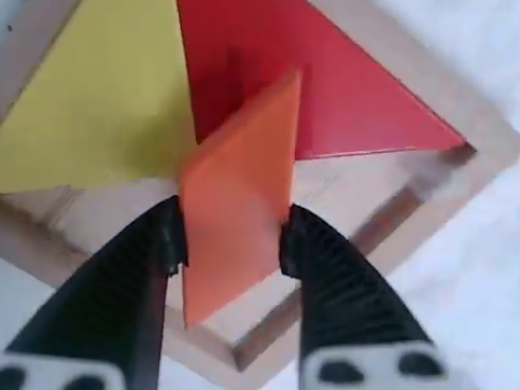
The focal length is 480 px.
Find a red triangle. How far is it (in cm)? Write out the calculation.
Pixel: (276, 53)
Edge pixels: (215, 129), (318, 11)
Apparent size = √((318 − 215)² + (129 − 11)²) = 157 px
Actual size ≈ 3.9 cm
Depth = focal length × actual size / apparent size = 480 × 3.9 / 157 = 11.9 cm
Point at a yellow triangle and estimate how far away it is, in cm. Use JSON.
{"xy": [103, 116], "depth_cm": 12.4}
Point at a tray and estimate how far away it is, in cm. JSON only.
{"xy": [480, 143], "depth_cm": 12.9}
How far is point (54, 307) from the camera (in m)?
0.090
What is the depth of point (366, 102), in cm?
12.2
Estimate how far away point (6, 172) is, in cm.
13.1
